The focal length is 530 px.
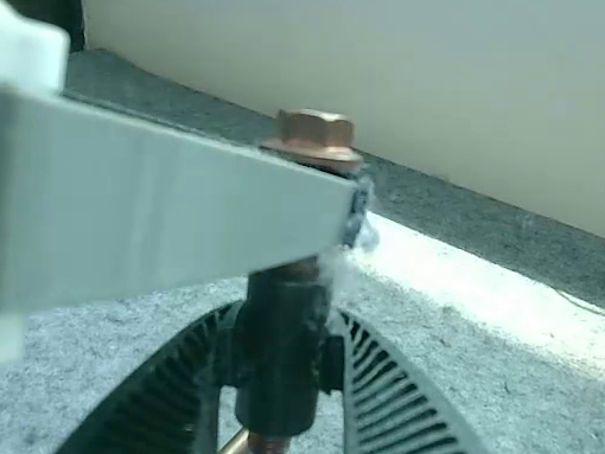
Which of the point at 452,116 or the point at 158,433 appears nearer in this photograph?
the point at 158,433

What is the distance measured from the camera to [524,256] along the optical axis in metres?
0.40

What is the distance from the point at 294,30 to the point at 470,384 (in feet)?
1.27

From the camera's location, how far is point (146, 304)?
319mm

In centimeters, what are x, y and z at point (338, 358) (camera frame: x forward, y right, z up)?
(11.2, 0.8, -2.7)

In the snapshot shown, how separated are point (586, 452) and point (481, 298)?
0.12m

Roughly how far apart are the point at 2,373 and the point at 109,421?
0.22 meters

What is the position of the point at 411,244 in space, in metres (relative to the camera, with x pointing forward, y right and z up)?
(0.402, 0.082, -0.013)

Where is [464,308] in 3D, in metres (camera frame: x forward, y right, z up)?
(0.344, 0.104, -0.053)

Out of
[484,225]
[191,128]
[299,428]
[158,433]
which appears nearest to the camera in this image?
[158,433]

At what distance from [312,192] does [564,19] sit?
15.24 inches

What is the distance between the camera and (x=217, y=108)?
59.9 centimetres

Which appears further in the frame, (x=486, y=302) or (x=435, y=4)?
(x=435, y=4)

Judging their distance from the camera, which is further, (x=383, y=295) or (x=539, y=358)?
(x=383, y=295)

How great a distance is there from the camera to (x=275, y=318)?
11.0cm

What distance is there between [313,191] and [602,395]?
27.6 cm

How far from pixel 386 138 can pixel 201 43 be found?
251 millimetres

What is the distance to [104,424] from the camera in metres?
0.08

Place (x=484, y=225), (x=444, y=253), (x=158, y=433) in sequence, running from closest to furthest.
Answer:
(x=158, y=433) → (x=444, y=253) → (x=484, y=225)

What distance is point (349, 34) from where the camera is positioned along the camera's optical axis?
50.0cm

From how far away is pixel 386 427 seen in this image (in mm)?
87

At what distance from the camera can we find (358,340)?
112mm

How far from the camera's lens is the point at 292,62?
1.807 feet
